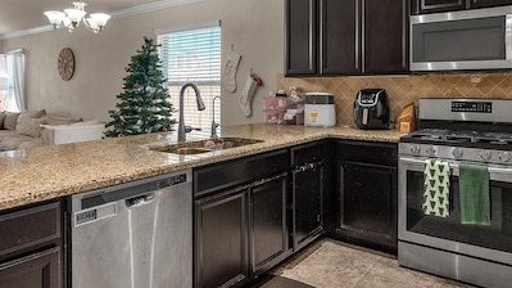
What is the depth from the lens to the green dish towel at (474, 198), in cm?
242.4
